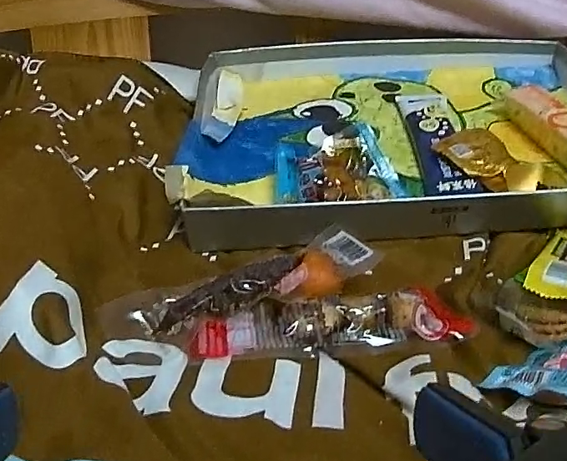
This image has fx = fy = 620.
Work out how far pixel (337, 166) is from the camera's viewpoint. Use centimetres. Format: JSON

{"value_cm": 42.9}

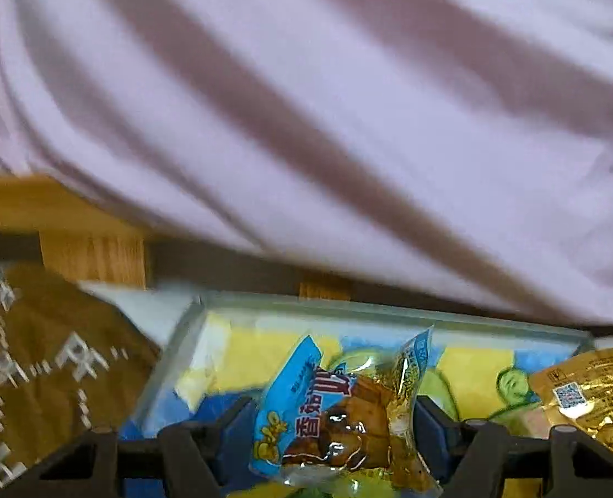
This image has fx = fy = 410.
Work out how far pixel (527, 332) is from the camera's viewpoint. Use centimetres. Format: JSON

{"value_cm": 31.3}

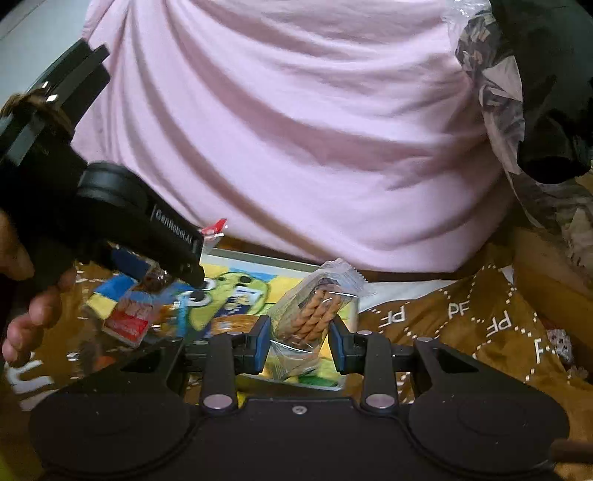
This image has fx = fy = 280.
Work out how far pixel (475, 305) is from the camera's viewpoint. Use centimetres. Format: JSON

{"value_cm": 30.8}

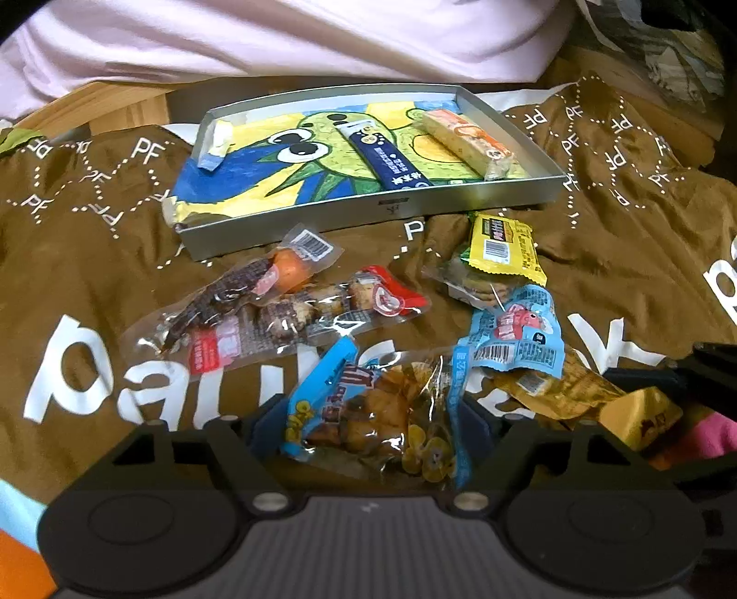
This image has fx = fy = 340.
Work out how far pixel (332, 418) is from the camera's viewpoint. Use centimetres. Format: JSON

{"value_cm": 13.4}

